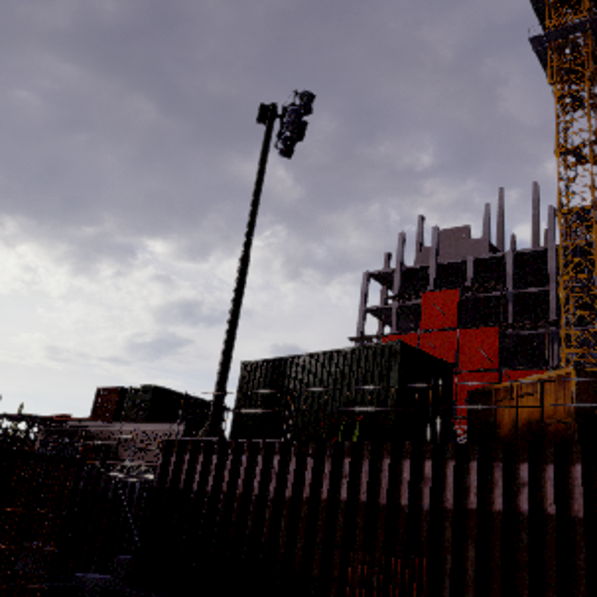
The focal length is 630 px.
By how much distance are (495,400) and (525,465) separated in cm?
308

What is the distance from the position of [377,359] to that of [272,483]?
3840mm

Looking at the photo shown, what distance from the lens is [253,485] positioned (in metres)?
15.7

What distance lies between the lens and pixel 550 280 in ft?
176

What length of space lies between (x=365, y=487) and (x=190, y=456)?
5.47m

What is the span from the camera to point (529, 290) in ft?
181

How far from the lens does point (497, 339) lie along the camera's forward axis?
53.0 m

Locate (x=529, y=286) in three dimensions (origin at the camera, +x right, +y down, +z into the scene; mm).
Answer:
(22764, -1194, 59239)

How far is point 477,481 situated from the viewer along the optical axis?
39.9 feet

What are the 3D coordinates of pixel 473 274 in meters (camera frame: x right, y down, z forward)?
(17.24, -2.35, 59.27)

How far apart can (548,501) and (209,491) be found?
8.43 metres

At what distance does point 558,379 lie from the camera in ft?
42.4

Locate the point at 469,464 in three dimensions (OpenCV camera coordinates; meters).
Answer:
(3.49, 3.28, 12.47)

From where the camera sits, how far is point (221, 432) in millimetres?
17916

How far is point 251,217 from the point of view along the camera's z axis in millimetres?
20210

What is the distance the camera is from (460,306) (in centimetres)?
6103
